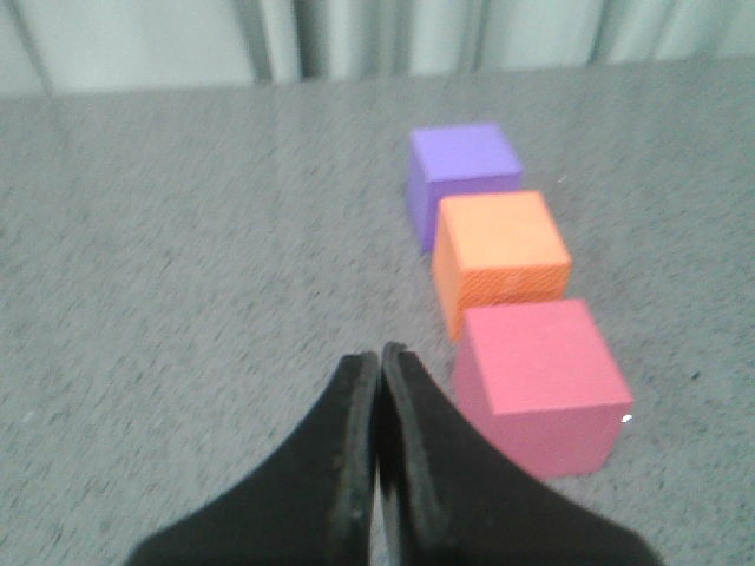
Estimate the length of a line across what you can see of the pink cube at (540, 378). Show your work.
Physical span ≈ 8.0 cm
Edges: (533, 304), (551, 476)
Apparent span = √((551 − 533)² + (476 − 304)²) = 173 px
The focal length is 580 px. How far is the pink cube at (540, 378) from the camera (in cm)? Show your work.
Distance from the camera = focal length × physical span / apparent span = 580 × 8.0 / 173 = 26.8 cm
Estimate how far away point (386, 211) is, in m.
0.43
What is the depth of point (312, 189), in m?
0.45
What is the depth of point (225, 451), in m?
0.28
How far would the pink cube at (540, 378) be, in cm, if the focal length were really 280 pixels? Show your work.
Distance from the camera = focal length × physical span / apparent span = 280 × 8.0 / 173 = 12.9 cm
